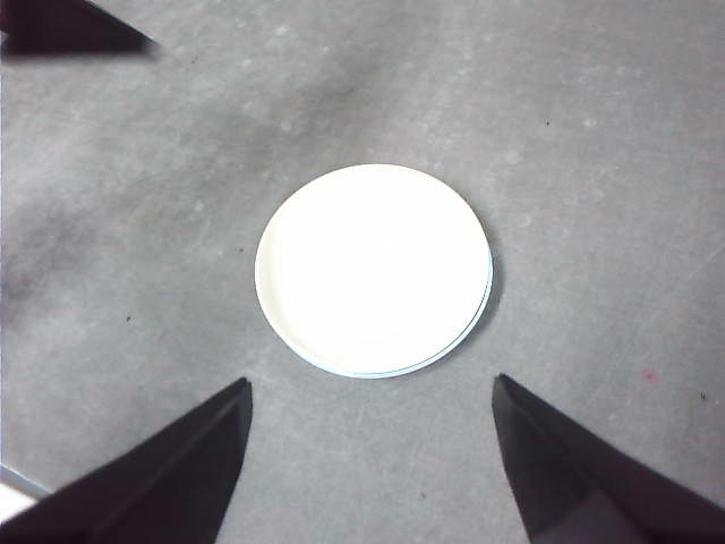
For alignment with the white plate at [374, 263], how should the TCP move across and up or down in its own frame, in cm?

Right 0.2 cm, down 9.4 cm.

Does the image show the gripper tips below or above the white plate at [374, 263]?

Below.

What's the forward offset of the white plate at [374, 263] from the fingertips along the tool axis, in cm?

About 34.1 cm.

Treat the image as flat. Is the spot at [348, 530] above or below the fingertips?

Below.

